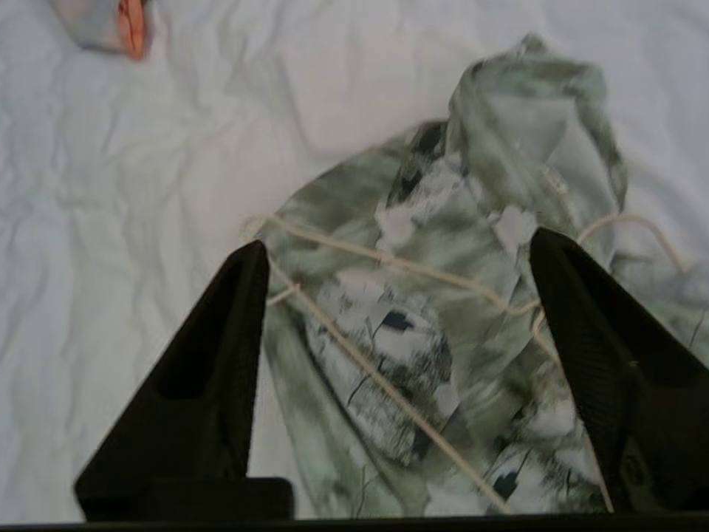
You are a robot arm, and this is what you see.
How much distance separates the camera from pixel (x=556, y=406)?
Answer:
Roughly 32.5 cm.
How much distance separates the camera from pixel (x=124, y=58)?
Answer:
Roughly 52.6 cm.
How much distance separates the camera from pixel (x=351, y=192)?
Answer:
Roughly 39.4 cm.
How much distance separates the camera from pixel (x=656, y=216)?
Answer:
Roughly 38.6 cm.
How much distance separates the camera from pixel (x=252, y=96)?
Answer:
Roughly 49.0 cm.
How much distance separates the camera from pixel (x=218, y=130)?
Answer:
Roughly 48.6 cm.
